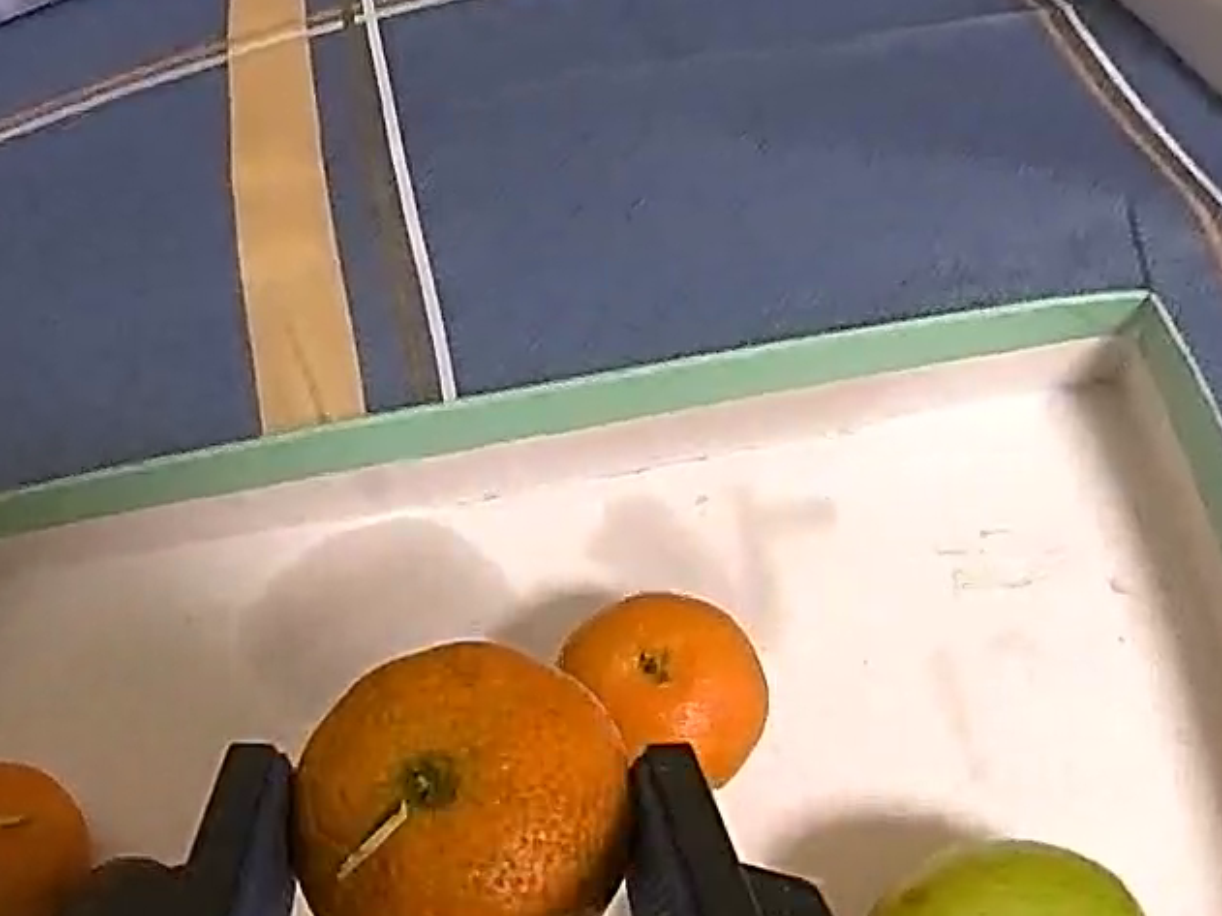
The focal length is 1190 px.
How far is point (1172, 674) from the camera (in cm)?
20.4
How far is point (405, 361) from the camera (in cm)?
27.9
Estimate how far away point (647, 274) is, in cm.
27.6
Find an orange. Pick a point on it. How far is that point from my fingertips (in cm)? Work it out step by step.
Where the fingertips would meet: pixel (457, 798), depth ≈ 12.9 cm
Orange: pixel (458, 798), depth ≈ 10.5 cm
Ahead = object depth - fingertip depth = 10.5 - 12.9 = -2.4 cm
Right of the fingertips ≈ 0.0 cm
Down from the fingertips ≈ -0.7 cm
Straight-line distance = √(ahead² + right² + down²) = √((-2.4)² + 0.0² + (-0.7)²) = 2.5 cm
